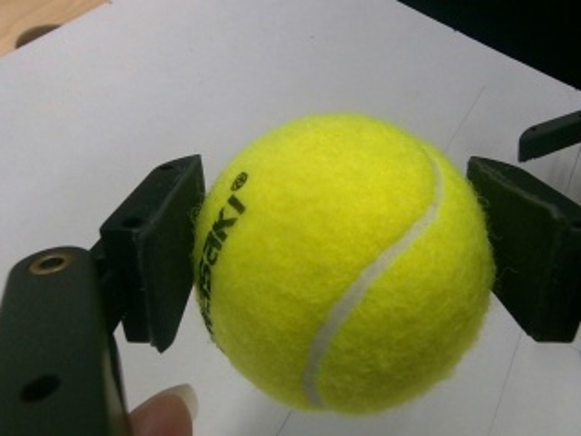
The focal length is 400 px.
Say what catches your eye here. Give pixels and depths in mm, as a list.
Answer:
- tennis ball [342,264]: 69 mm

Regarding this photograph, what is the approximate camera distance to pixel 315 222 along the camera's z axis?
0.230ft

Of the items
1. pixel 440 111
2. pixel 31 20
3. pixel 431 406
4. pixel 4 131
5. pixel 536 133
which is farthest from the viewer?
pixel 31 20

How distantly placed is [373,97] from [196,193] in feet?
0.809

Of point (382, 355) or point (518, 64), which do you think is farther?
point (518, 64)

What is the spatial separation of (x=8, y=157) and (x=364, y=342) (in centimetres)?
26.4

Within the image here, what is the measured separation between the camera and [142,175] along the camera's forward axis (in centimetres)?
25.1

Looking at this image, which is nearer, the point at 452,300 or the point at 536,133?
the point at 452,300

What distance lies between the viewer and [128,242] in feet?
0.251

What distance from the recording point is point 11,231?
0.223 metres

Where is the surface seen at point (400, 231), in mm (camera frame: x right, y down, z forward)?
(20, 2, 70)

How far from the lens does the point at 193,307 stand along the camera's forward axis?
0.697 ft

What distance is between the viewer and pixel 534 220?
8.0 cm

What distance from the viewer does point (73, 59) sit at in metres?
0.298

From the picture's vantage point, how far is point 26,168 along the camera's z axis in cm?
24.5

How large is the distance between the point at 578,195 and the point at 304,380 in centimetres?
30.9

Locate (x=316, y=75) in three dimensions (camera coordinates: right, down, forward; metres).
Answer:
(0.022, -0.116, 0.320)

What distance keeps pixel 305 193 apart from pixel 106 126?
240mm
